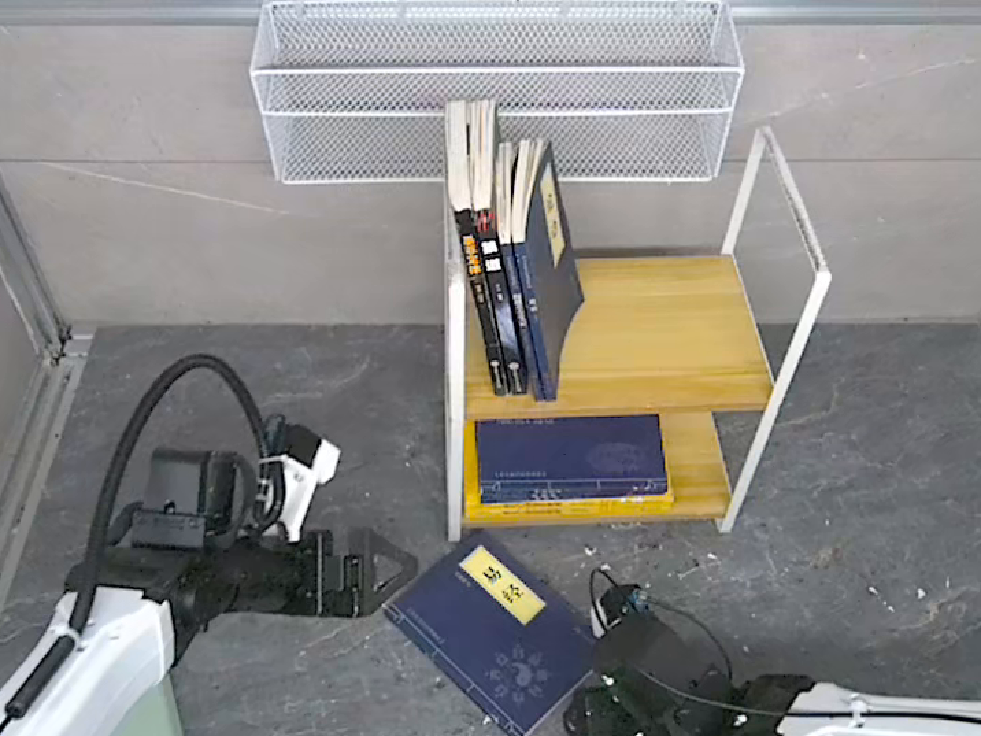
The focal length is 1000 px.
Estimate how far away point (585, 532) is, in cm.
104.5
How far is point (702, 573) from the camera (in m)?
1.019
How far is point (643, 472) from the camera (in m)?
0.990
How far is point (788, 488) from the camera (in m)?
1.092
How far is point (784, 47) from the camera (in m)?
0.996
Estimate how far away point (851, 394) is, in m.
1.178
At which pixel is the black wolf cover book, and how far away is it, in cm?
(496, 269), 77.7 cm
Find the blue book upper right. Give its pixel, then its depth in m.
(517, 161), 0.816 m
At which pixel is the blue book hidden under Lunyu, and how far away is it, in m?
(581, 454), 0.990 m
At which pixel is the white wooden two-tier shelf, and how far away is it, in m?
(578, 388), 0.899 m
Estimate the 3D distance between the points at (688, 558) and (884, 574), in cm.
19.8
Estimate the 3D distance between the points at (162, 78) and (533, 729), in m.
0.734
